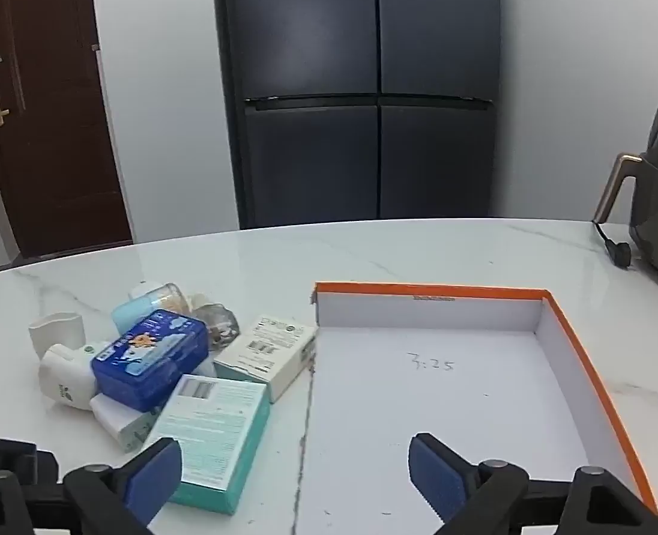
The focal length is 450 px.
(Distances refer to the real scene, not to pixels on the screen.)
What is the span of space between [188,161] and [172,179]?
2.90 inches

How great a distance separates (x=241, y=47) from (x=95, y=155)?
126.5 cm

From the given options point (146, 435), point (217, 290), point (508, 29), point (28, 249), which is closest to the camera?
point (146, 435)

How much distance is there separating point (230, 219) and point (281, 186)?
0.190 metres

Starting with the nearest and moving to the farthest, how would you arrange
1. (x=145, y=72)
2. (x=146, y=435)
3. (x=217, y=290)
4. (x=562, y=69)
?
(x=146, y=435) → (x=217, y=290) → (x=562, y=69) → (x=145, y=72)

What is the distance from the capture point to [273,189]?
1.384 meters

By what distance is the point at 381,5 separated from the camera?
3.806 ft

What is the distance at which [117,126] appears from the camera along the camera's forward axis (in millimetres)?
1180

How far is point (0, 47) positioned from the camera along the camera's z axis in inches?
64.93

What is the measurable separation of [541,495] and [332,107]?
51.87 inches

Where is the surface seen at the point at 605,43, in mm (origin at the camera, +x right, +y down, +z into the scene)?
(675, -575, 847)

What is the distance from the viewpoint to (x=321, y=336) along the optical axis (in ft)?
1.361

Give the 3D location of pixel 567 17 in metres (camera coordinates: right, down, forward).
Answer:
(0.644, -0.700, 0.954)

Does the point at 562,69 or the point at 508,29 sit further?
the point at 508,29

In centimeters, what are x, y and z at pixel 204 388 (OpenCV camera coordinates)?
(-9.2, 8.9, 31.6)

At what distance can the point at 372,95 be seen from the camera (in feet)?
4.265

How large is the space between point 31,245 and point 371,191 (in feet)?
6.540

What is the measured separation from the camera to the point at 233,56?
1.180 metres

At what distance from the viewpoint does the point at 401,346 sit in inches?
15.75

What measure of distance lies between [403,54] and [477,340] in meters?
1.105

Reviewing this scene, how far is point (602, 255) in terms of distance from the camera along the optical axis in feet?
1.909

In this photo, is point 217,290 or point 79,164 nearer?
point 217,290

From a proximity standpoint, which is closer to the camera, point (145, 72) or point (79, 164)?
point (145, 72)
